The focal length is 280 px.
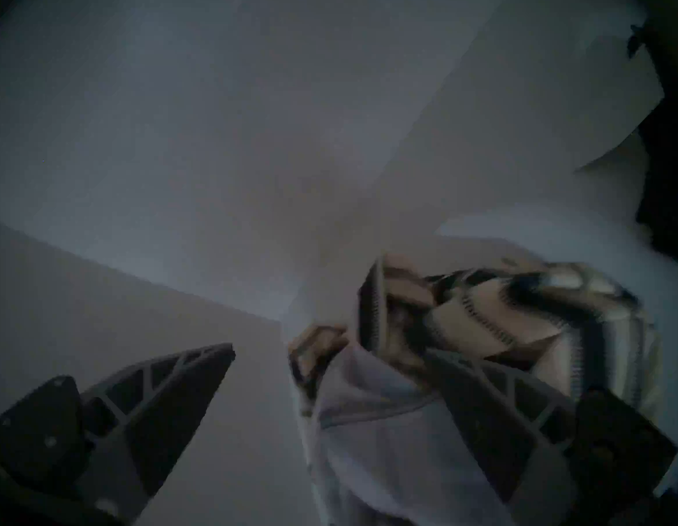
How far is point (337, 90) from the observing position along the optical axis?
0.339m

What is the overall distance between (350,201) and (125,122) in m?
0.310

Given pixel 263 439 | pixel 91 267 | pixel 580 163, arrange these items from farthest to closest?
pixel 91 267
pixel 263 439
pixel 580 163

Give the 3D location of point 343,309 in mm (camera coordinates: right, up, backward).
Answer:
(7, -61, -372)

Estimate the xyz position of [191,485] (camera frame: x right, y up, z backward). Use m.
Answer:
(-0.136, -0.206, -0.218)

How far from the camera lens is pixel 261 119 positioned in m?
0.331

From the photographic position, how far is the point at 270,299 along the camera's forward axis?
18.65 inches

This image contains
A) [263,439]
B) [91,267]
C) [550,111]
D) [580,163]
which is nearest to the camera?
[580,163]

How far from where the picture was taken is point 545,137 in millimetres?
225

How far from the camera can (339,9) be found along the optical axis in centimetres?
28.9

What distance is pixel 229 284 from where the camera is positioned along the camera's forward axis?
43.6cm

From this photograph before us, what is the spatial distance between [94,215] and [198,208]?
141mm

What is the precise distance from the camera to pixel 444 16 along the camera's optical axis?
321mm

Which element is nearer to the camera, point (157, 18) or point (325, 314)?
point (157, 18)

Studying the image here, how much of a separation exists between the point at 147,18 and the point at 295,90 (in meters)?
0.187

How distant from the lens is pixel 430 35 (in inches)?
13.05

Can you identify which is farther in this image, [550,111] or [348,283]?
[348,283]

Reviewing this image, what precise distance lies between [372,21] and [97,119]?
1.136ft

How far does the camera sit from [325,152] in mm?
376

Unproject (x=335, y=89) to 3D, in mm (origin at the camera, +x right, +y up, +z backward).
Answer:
(-3, 216, -338)

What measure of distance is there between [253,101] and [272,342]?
350 mm

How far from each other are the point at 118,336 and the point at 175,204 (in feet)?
0.585
